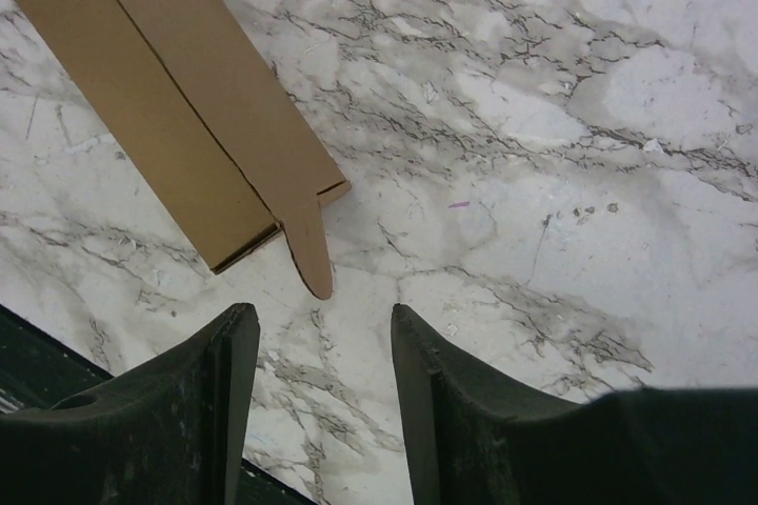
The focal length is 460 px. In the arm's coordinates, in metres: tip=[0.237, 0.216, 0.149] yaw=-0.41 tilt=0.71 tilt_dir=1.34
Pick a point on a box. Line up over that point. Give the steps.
Box: at (163, 63)
Going straight down, the gripper lands at: (365, 248)
Error right in the image ~ -0.066 m
Error up in the image ~ 0.087 m
Image right, in the arm's axes = (cos(yaw), sin(yaw)) = (cos(-0.41), sin(-0.41)) = (0.917, -0.399)
Image up, in the arm's axes = (-sin(yaw), cos(yaw)) = (0.399, 0.917)
Move = error right * image right + error up * image up = -0.066 * (0.917, -0.399) + 0.087 * (0.399, 0.917) = (-0.026, 0.106) m
Goal = tip + move = (0.237, 0.216) + (-0.026, 0.106) = (0.211, 0.322) m
Length of the move = sqrt((-0.026)**2 + 0.106**2) = 0.109 m
Lined up to begin with (within 0.02 m)? 0.109 >= 0.02, so no
